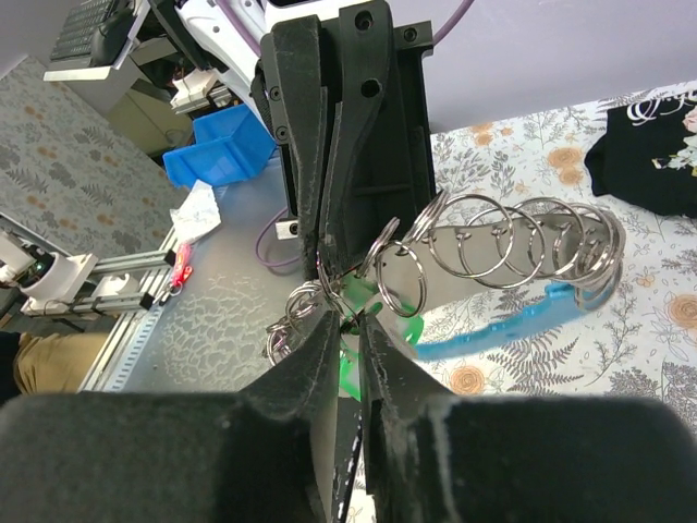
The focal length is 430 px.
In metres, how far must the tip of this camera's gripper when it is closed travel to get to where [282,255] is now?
0.62

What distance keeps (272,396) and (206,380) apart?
25.03 inches

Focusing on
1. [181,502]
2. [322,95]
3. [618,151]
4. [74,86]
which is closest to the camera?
[181,502]

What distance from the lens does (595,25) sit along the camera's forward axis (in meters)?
0.62

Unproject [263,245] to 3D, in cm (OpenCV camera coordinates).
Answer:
(-16.7, -3.9, 79.8)

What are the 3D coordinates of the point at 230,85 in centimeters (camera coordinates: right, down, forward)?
(-13.4, -19.8, 46.4)

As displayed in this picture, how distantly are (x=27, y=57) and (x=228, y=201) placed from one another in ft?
5.80

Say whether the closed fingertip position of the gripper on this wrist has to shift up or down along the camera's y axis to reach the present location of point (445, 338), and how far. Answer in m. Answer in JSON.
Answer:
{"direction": "down", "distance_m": 0.070}

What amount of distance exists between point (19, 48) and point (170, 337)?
1.99 metres

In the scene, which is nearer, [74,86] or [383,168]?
[383,168]

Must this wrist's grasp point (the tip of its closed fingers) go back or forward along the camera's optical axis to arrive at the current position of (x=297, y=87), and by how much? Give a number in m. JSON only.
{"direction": "forward", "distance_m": 0.019}

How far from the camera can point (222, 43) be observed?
0.35 meters

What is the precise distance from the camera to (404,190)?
0.608ft

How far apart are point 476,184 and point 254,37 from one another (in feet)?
1.39

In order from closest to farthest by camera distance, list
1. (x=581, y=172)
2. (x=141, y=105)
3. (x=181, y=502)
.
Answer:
(x=181, y=502) < (x=581, y=172) < (x=141, y=105)

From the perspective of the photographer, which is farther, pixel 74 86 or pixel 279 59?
pixel 74 86

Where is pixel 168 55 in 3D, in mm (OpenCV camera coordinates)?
(-366, -421, 840)

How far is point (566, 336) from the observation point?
1.534ft

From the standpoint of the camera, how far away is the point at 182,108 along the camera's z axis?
55.82 inches

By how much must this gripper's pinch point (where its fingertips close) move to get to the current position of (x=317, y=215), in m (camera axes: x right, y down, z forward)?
(-0.012, -0.037, 0.002)

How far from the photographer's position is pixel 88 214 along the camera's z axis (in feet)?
6.71

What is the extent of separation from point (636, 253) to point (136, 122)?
9.371 ft

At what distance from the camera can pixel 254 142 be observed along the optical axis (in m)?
0.93

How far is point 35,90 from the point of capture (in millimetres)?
1941

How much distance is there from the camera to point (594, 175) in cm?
57.0

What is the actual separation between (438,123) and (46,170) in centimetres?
191.5

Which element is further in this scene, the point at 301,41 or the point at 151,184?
the point at 151,184
